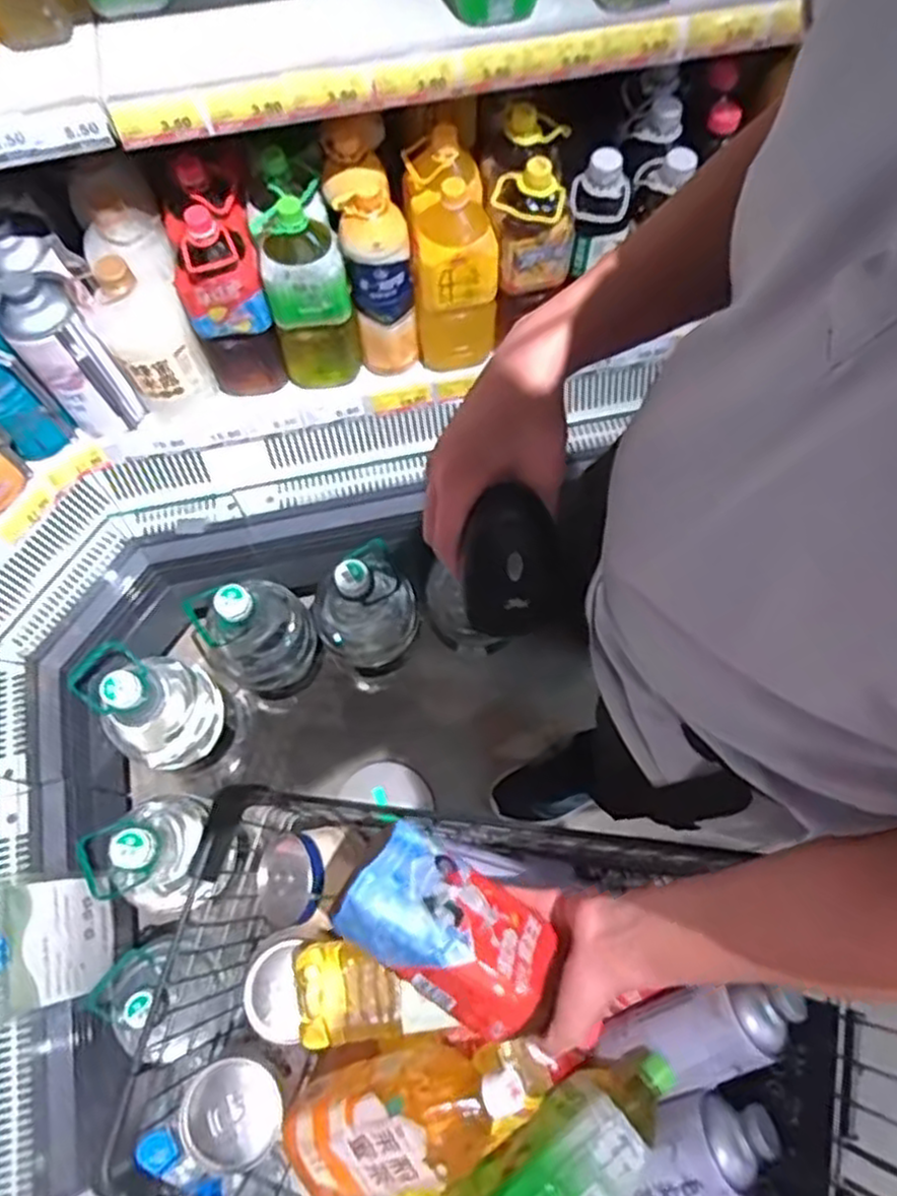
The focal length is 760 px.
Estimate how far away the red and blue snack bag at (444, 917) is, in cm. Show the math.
Edge pixels: (359, 868), (543, 1002)
Physical span ≈ 17.4 cm
Span in the image = √((543 − 359)² + (1002 − 868)²) = 228 px
Distance from the camera = focal length × physical span / span in the image = 760 × 17.4 / 228 = 58.0 cm
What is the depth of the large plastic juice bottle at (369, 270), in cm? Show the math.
Edge pixels: (354, 167), (403, 372)
Physical span ≈ 30.0 cm
Span in the image = √((403 − 354)² + (372 − 167)²) = 211 px
Distance from the camera = focal length × physical span / span in the image = 760 × 30.0 / 211 = 108.1 cm
